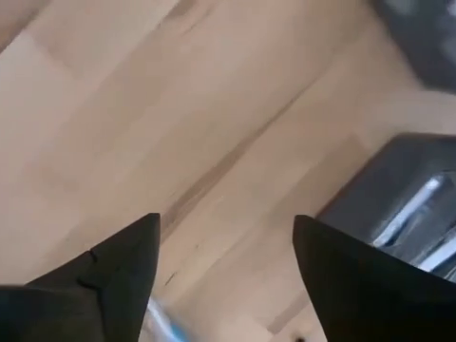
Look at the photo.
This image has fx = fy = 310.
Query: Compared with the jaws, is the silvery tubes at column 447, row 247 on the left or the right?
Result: right
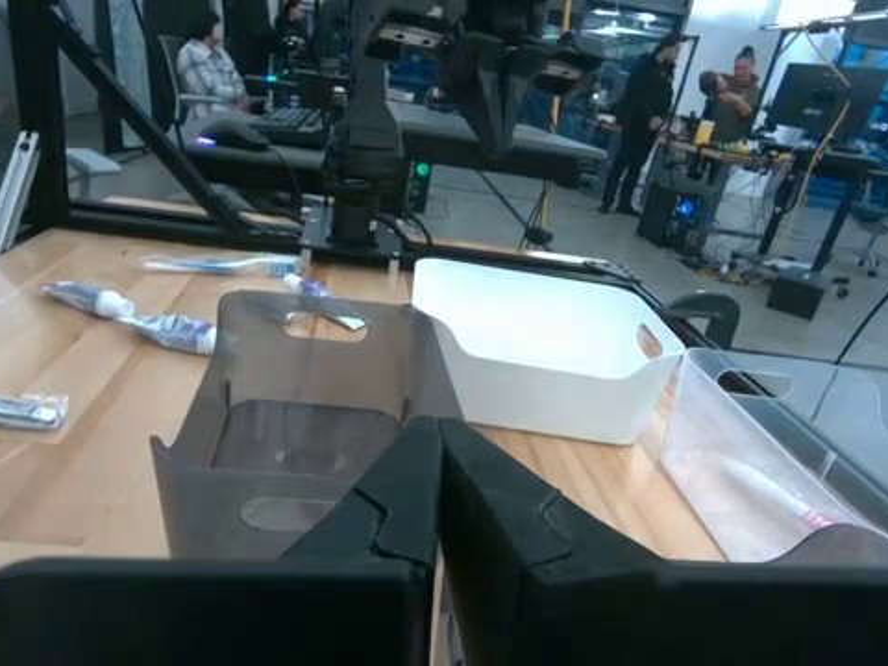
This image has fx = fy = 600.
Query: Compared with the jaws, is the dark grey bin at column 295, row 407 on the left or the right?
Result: left
